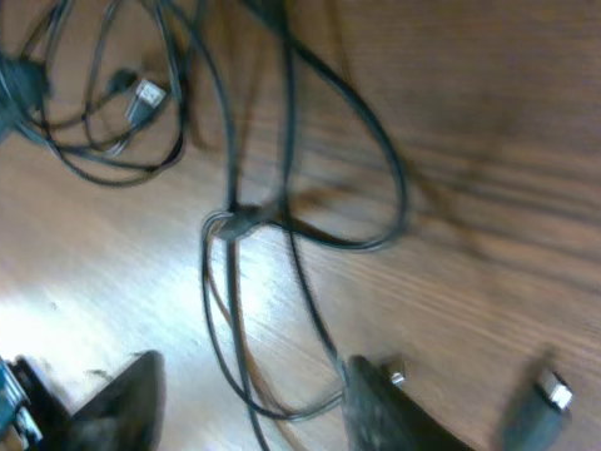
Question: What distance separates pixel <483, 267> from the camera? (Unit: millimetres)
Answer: roughly 137 millimetres

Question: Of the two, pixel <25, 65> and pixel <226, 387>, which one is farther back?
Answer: pixel <226, 387>

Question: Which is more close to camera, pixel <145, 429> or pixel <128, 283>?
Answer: pixel <145, 429>

